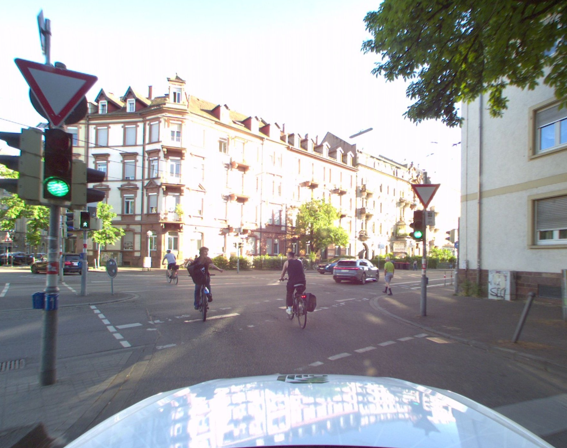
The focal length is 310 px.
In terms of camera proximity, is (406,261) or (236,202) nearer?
(236,202)

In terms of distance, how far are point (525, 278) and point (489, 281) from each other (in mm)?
1179

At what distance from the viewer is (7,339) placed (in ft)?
18.6

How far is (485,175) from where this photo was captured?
1195cm

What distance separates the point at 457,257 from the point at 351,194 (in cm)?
3780

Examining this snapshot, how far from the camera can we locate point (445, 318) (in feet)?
26.1

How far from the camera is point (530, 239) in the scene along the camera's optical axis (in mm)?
10087

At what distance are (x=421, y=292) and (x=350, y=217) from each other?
3529cm

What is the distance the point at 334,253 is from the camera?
46.4 meters

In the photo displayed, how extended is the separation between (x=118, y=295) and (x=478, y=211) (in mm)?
13617

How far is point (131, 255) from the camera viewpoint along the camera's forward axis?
32826 mm

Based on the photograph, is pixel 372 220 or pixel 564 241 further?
pixel 372 220

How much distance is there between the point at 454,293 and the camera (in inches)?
483

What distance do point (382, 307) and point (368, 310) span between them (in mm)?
1006

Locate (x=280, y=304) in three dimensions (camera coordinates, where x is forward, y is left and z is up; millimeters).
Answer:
(9927, 91, -2594)

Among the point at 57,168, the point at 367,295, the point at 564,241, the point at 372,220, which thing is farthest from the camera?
the point at 372,220

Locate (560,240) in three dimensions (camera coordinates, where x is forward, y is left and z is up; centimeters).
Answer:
(940, -881, -51)

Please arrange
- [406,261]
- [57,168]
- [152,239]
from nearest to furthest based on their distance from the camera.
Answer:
[57,168], [152,239], [406,261]

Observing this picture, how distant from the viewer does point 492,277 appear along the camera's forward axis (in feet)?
35.5

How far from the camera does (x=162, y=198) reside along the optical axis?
1256 inches

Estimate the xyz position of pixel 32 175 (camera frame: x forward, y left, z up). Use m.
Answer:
(3.89, 2.95, 0.55)

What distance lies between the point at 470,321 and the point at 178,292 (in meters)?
9.96

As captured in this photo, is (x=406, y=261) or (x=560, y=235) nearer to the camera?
(x=560, y=235)
